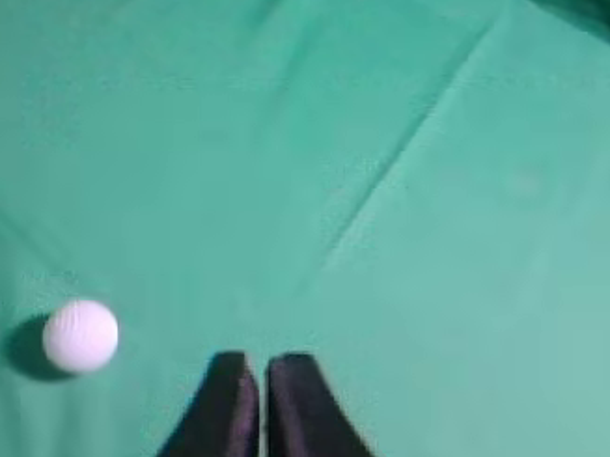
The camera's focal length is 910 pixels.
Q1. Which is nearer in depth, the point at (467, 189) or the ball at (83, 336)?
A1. the ball at (83, 336)

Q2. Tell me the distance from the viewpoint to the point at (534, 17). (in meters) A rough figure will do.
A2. around 0.68 m

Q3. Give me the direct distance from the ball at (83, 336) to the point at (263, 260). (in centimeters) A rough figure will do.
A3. around 12 cm

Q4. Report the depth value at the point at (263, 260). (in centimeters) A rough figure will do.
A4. around 57 cm

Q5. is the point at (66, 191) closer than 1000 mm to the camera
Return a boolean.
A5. true

